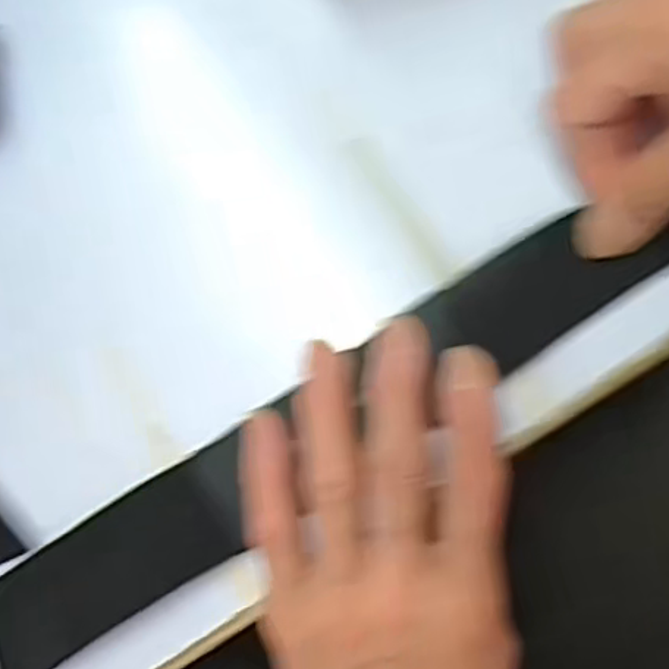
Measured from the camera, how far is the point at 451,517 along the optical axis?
27.0 centimetres

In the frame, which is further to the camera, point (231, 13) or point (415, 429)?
point (231, 13)

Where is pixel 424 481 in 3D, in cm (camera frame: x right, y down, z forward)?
(2.9, 4.8, 27.1)

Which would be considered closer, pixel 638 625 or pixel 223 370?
pixel 223 370

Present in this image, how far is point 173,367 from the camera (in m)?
0.32

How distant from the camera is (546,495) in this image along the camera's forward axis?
0.38 m

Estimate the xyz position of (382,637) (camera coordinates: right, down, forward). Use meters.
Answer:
(0.015, 0.094, 0.261)

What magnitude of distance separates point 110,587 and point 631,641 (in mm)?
225

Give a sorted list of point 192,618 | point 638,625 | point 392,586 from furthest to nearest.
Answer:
point 638,625 > point 192,618 > point 392,586

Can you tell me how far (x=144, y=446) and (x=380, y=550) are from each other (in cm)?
9.9

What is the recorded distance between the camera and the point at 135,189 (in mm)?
320

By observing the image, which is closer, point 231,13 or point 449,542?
point 449,542

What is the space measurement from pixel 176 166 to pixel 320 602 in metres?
0.17

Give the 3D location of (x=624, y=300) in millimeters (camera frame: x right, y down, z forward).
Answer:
(102, -12, 296)

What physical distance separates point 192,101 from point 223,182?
3.4 cm

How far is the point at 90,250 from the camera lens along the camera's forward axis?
31.9 cm

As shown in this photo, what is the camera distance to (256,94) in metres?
0.33

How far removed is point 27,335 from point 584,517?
0.25 meters

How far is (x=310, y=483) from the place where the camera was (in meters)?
0.28

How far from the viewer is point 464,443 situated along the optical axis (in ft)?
0.91

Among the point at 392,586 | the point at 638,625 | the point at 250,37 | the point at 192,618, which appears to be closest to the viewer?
the point at 392,586

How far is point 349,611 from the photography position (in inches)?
10.53

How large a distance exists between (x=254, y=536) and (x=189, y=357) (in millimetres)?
72
